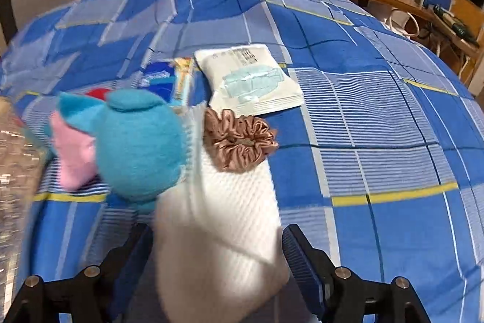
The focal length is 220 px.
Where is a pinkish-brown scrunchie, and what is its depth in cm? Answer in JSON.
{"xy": [240, 139], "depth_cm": 14.2}
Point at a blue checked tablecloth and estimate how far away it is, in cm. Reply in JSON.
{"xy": [382, 148], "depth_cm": 15.8}
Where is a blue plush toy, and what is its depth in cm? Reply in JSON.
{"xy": [138, 145], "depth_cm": 11.3}
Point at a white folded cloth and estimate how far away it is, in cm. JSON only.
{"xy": [222, 239], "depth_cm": 12.5}
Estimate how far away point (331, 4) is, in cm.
35.6
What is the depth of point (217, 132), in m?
0.142
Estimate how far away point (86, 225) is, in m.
0.146
